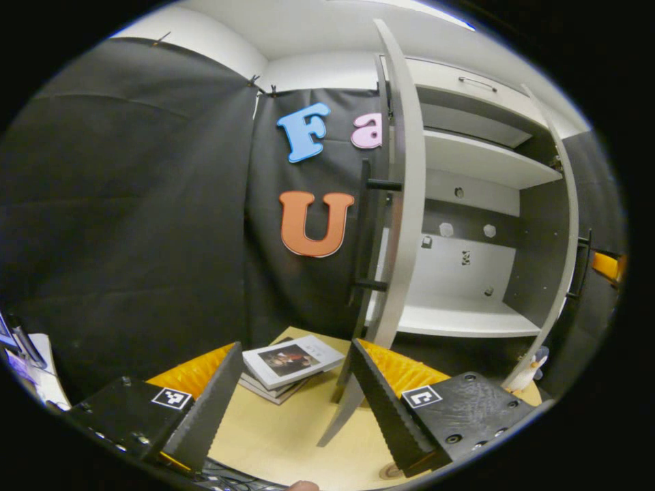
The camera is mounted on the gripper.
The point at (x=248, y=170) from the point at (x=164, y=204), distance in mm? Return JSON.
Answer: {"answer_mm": 433}
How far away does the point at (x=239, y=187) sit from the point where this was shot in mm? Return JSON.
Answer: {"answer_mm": 874}
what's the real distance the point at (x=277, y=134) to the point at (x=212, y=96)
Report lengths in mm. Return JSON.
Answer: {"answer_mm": 396}
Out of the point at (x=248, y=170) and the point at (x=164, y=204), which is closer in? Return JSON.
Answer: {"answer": "point at (x=164, y=204)"}
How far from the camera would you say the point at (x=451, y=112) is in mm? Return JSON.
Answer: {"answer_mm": 417}
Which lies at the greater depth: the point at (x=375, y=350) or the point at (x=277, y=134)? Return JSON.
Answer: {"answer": "point at (x=277, y=134)"}
